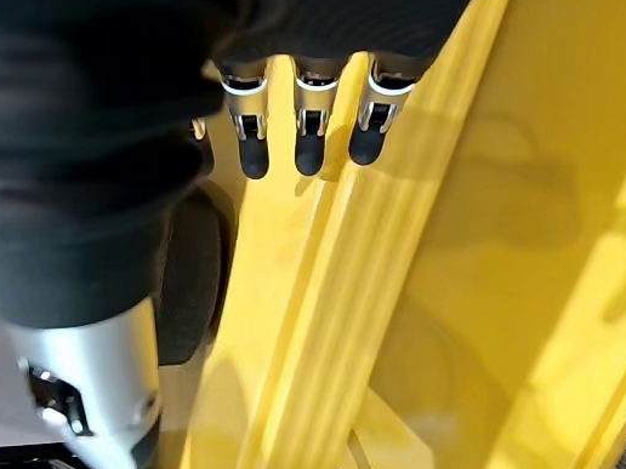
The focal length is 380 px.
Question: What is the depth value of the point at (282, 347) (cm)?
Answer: It's roughly 16.3 cm from the lens.

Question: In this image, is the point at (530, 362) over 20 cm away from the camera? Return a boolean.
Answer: true

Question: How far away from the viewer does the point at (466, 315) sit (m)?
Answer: 0.398 m, roughly.

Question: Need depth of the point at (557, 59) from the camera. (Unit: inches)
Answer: It's 13.7 in away.

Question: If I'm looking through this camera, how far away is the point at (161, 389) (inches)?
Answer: I'd estimate 14.4 in.

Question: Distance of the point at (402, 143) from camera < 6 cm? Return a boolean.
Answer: false

